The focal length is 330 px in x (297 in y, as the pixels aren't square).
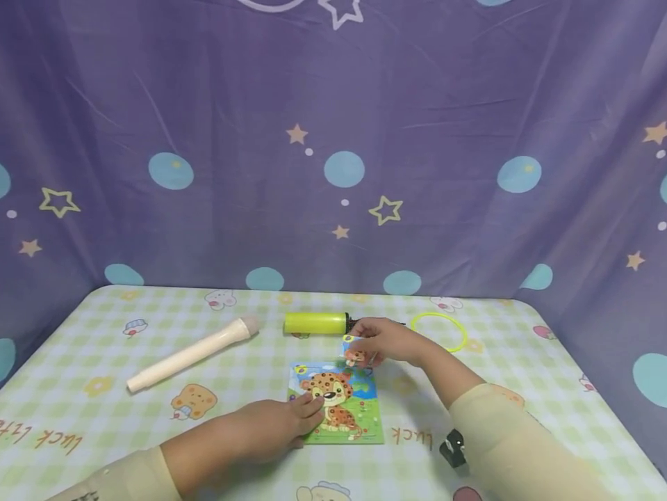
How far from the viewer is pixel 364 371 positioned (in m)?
0.59

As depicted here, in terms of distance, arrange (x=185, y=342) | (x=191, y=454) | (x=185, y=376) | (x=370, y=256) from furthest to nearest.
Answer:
(x=370, y=256)
(x=185, y=342)
(x=185, y=376)
(x=191, y=454)

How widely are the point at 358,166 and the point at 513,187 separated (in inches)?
11.37

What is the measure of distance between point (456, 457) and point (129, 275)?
720 millimetres

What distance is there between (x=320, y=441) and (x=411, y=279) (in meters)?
0.40

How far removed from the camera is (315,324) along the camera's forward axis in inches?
25.61

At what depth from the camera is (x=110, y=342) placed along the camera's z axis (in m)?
0.61

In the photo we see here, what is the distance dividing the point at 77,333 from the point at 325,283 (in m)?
0.50

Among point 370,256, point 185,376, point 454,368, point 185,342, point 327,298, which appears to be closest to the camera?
point 454,368

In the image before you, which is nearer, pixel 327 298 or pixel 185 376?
pixel 185 376

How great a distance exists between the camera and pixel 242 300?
2.387ft

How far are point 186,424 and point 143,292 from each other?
0.37m

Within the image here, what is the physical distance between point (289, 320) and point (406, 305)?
266 mm

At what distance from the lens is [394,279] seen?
746 mm

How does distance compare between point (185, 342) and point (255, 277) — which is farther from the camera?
point (255, 277)

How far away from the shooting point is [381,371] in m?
0.59

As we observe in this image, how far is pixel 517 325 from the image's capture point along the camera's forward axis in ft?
2.35

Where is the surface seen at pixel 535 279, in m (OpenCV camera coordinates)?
(0.453, 0.072, 0.754)

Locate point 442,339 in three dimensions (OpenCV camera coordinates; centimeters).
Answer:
(21.7, 19.7, 66.9)

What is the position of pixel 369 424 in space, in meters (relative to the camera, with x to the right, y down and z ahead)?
(0.055, 0.294, 0.505)

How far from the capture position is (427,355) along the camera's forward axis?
1.543ft

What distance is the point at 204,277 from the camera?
730 millimetres

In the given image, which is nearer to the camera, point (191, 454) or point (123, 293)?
point (191, 454)
